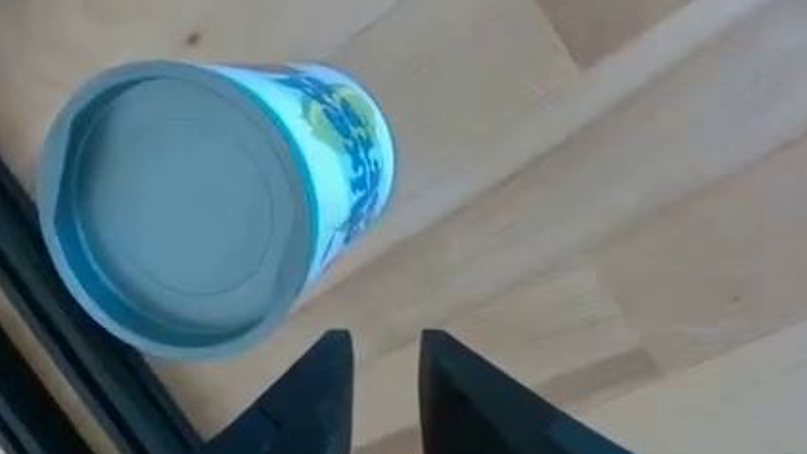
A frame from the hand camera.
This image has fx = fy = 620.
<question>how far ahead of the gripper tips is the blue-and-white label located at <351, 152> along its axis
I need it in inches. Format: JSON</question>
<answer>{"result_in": 2.2}</answer>
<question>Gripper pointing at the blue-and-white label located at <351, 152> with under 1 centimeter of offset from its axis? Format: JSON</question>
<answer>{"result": false}</answer>
